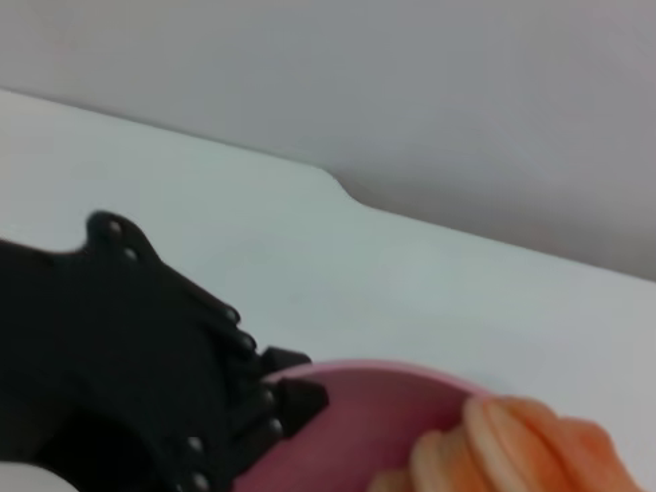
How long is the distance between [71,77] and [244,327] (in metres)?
0.298

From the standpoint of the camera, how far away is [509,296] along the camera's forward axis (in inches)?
16.87

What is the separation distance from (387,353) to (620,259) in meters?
0.146

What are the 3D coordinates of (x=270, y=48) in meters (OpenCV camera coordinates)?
(-0.034, -0.118, 0.484)

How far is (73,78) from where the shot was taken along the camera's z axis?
0.626m

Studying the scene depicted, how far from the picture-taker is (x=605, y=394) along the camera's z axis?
14.88 inches

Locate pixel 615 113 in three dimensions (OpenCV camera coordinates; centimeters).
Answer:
(13.7, -6.3, 39.1)

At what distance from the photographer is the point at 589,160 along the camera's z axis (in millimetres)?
418

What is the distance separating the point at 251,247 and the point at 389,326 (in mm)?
109

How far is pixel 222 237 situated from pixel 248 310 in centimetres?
6.9

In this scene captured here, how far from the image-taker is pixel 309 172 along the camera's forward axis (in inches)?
21.17

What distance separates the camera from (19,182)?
582 mm

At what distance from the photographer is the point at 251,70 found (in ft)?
1.662

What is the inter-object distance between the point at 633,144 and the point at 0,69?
0.510 meters

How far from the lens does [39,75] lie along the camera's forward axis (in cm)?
65.0

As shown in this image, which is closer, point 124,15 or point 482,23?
point 482,23

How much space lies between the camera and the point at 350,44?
44.9cm

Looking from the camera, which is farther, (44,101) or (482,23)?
(44,101)

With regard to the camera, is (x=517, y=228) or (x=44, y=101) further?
(x=44, y=101)

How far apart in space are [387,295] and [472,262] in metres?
0.052

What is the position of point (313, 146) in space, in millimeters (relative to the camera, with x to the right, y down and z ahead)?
(-10, -64, 526)
